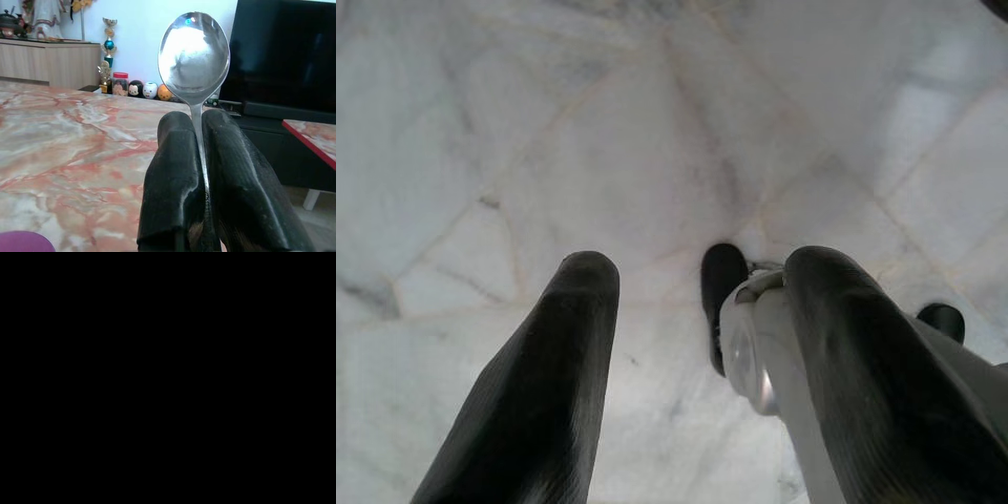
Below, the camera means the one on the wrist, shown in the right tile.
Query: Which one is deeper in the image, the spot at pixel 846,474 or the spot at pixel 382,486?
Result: spot at pixel 382,486
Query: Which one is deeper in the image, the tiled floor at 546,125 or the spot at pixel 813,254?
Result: tiled floor at 546,125
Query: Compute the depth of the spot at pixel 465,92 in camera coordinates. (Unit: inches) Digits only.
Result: 24.1
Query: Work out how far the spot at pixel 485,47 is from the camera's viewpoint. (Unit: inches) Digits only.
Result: 23.9
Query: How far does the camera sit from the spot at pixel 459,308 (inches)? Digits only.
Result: 24.8
